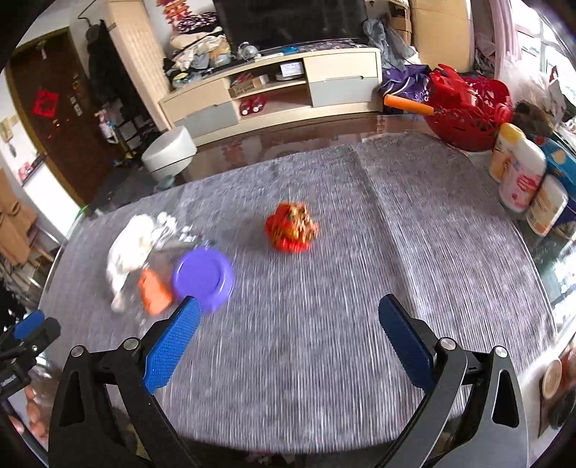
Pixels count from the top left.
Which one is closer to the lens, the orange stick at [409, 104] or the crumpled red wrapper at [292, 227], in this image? The crumpled red wrapper.
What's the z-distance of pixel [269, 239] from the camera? Approximately 26.4 centimeters.
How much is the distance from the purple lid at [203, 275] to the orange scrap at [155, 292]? Approximately 6.4 centimeters.
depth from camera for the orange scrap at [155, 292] Approximately 21.3 centimeters.
